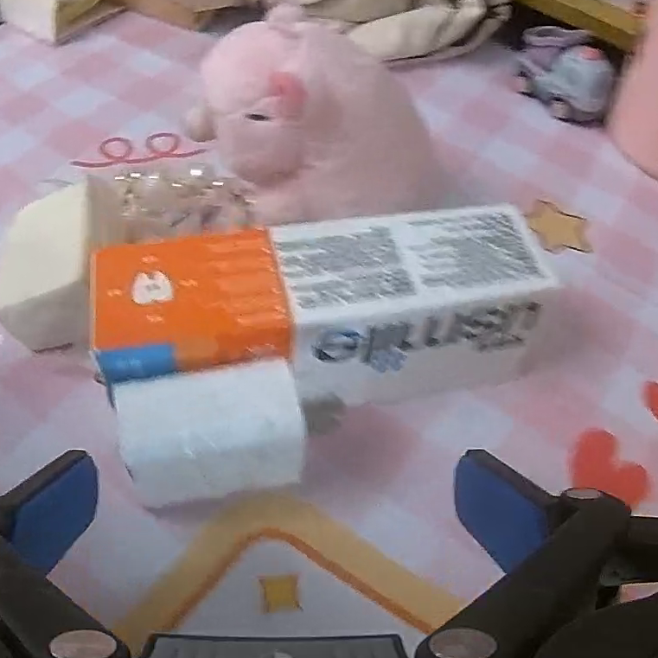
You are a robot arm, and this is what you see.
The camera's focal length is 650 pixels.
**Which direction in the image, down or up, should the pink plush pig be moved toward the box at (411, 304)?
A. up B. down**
B

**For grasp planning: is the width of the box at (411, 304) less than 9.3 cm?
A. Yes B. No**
A

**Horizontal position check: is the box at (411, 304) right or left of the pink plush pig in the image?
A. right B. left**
A

